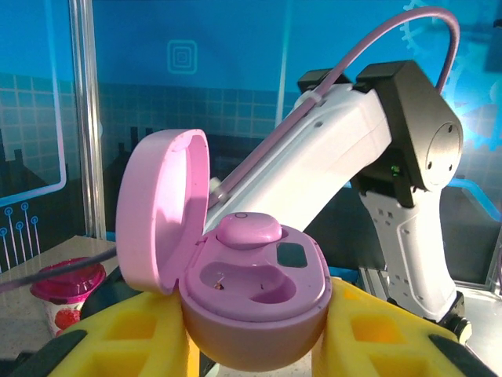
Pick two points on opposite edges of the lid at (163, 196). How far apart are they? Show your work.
Real size ≈ 3.8 cm
Edge pixels: (151, 291), (172, 129)
Apparent size = √((172 − 151)² + (291 − 129)²) = 163 px
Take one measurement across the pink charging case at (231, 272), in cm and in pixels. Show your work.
Real size ≈ 5.8 cm
Edge pixels: (126, 169), (309, 349)
Apparent size = √((309 − 126)² + (349 − 169)²) = 257 px
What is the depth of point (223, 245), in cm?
8.8
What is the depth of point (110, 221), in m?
0.883
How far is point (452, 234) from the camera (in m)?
0.692
